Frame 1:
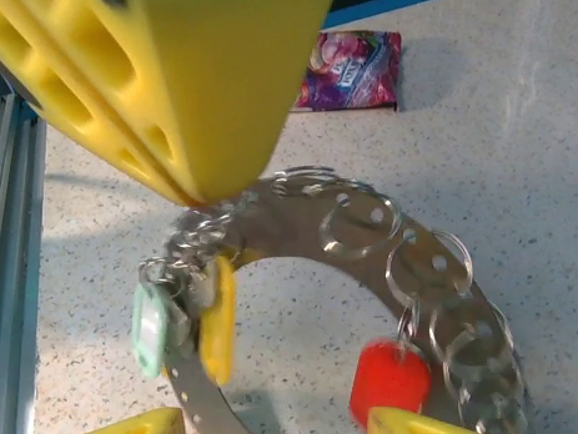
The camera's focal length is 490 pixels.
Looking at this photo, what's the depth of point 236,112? Roughly 7.2 cm.
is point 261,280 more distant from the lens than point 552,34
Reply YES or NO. NO
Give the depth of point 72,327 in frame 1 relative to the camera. About 28.5 cm.
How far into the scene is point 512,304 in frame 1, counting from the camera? It's 26.0 cm away.
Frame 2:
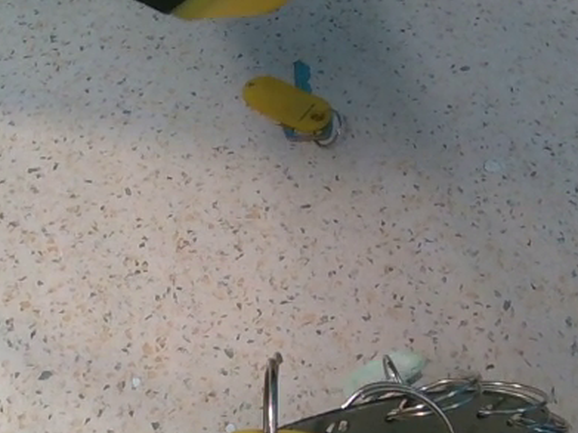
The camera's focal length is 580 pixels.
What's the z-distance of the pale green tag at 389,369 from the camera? About 23.0 cm from the camera.
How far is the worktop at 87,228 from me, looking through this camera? That's 25.5 cm.
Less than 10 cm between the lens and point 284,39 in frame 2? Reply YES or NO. NO
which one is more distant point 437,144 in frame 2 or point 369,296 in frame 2 Point 437,144 in frame 2 is further away.
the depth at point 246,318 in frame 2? Looks like 23.8 cm.
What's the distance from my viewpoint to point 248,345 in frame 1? Roughly 26.0 cm.
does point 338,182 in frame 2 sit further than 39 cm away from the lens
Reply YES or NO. NO
